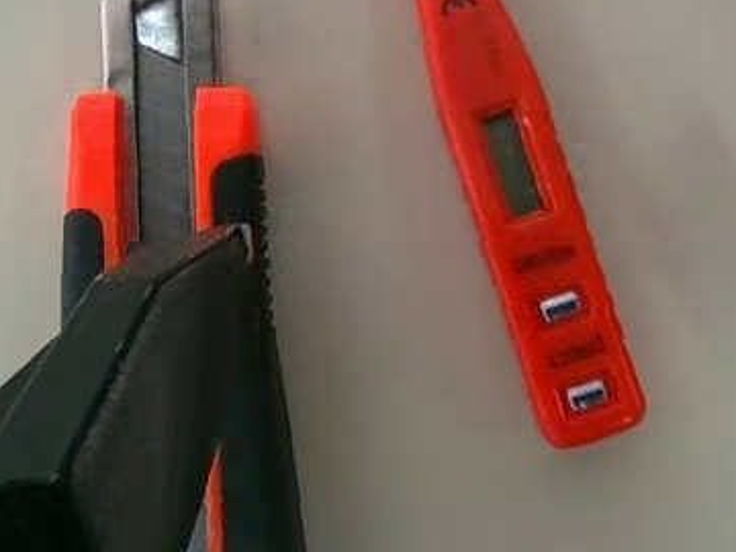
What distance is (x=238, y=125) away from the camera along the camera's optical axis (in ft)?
0.425

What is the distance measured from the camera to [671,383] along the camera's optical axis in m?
0.137

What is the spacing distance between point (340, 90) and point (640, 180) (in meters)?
0.055

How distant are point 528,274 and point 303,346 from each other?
1.56 inches

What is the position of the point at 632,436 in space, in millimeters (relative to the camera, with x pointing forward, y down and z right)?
(138, 28, 46)

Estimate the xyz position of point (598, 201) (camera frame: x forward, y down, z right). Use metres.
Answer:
(0.137, -0.013, 0.040)

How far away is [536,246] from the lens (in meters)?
0.128

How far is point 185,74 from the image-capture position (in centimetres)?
13.5

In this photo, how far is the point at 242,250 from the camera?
0.353ft

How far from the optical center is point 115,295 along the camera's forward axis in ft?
0.257

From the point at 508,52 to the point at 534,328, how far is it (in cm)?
4.5

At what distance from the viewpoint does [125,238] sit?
13.2cm

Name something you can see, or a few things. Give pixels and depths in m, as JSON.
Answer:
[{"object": "orange-black utility knife", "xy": [172, 187], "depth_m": 0.134}, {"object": "slim orange tester screwdriver", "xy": [497, 127], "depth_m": 0.129}]

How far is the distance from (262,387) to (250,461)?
0.037ft

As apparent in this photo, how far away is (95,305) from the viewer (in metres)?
0.077
